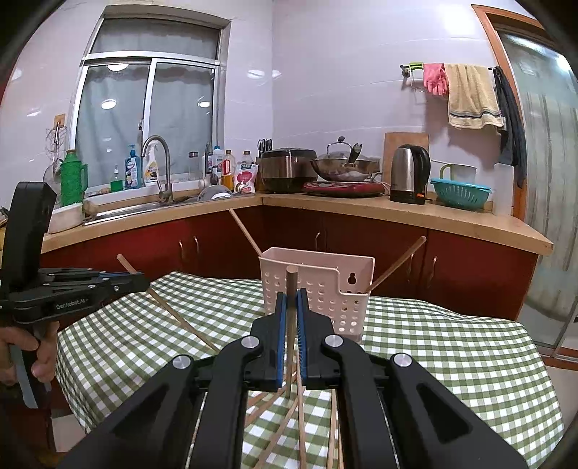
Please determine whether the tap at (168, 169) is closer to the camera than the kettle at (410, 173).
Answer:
nope
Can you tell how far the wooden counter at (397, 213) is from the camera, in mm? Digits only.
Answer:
589
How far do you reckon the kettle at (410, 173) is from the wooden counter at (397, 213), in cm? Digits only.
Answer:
25.8
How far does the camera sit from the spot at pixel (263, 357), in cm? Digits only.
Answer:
7.3
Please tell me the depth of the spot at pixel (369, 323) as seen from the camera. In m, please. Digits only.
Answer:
0.405
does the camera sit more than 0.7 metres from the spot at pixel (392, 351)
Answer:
nope
